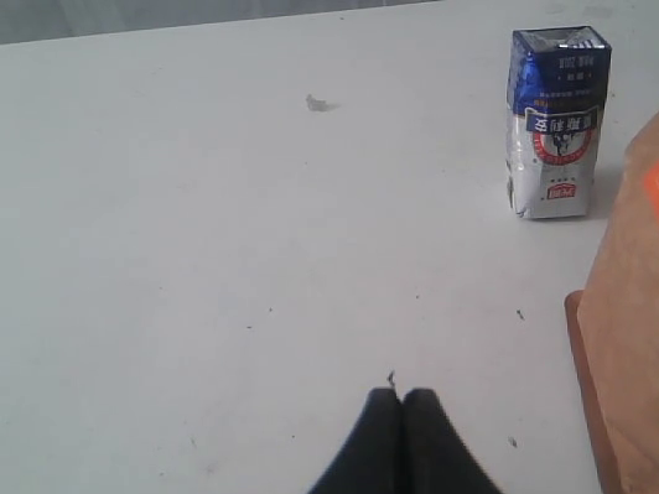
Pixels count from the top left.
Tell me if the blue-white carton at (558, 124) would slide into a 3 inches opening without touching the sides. Yes
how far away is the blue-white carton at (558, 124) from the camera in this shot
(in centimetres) About 32.0 centimetres
